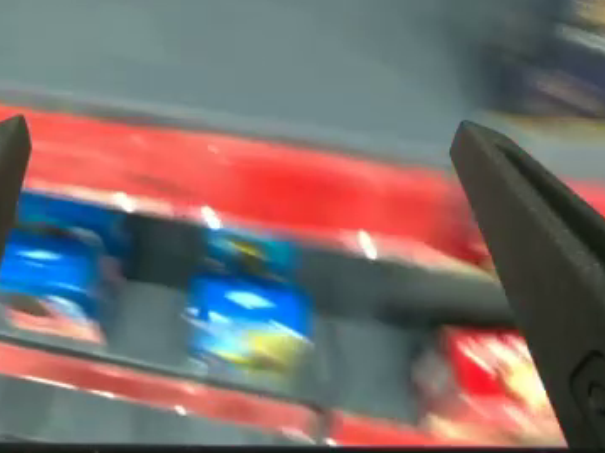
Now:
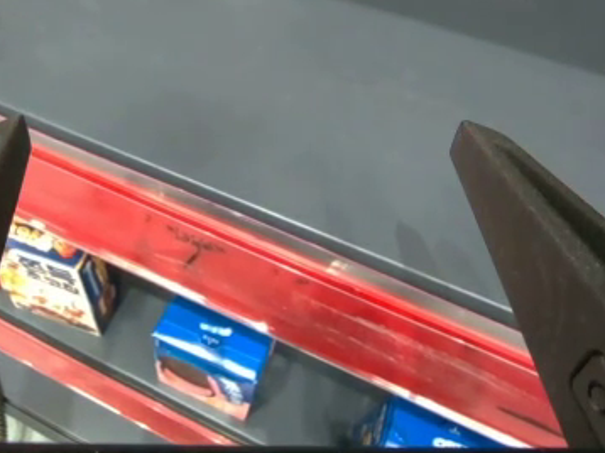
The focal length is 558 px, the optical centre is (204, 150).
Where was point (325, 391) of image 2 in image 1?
[178, 305]
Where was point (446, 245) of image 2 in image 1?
[89, 77]
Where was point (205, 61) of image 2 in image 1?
out of view
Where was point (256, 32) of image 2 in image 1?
out of view
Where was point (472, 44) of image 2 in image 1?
out of view
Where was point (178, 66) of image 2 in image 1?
out of view
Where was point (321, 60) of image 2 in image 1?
out of view
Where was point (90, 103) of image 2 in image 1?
out of view
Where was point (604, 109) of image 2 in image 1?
out of view
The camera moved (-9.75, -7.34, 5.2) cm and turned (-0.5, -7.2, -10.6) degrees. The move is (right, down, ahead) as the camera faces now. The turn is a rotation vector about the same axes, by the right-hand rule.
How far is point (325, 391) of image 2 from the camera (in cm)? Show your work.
Match in image 1: (178, 305)
Lens distortion: small
Corrected for the turn = (178, 305) rotated by (0.5, 7.2, 10.6) degrees = (220, 299)
Parallax in x = 220 - 325 = -105 px
Pixels from centre = 220 - 204 = 16 px
Depth = (focal length × move right - pixels from centre × move ahead) / parallax = (558 × (-9.75) - 16 × 5.2) / (-105) = (-5440.5 - 83.2) / (-105) = -5523.7 / (-105) = 52.6 cm
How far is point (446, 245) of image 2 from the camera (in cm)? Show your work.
Match in image 1: (89, 77)
Lens distortion: small
Corrected for the turn = (89, 77) rotated by (0.5, 7.2, 10.6) degrees = (176, 60)
Parallax in x = 176 - 446 = -270 px
Pixels from centre = 176 - 204 = -28 px
Depth = (focal length × move right - pixels from centre × move ahead) / parallax = (558 × (-9.75) - (-28) × 5.2) / (-270) = (-5440.5 - (-145.6)) / (-270) = -5294.9 / (-270) = 19.6 cm
